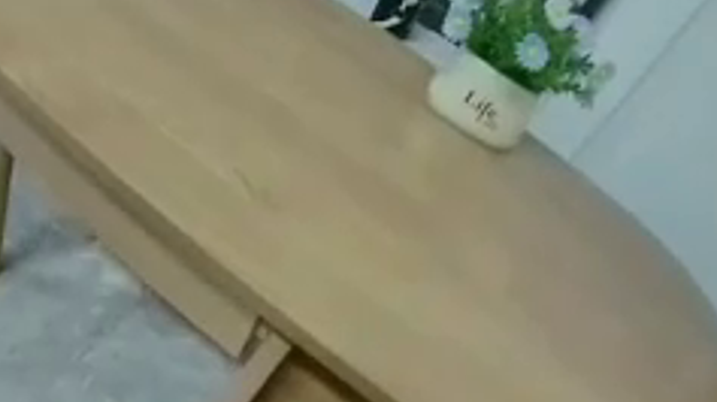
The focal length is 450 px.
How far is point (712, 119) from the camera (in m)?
0.593
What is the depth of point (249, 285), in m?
0.243
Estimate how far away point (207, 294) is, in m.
0.320
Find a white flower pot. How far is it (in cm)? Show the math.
Location: (470, 92)
Edges: (436, 73), (525, 129)
Apparent size = sqrt((525 - 436)**2 + (129 - 73)**2) = 105 px
Real size ~ 12.0 cm
Distance from the camera = focal length * real size / apparent size = 450 * 12.0 / 105 = 51.4 cm
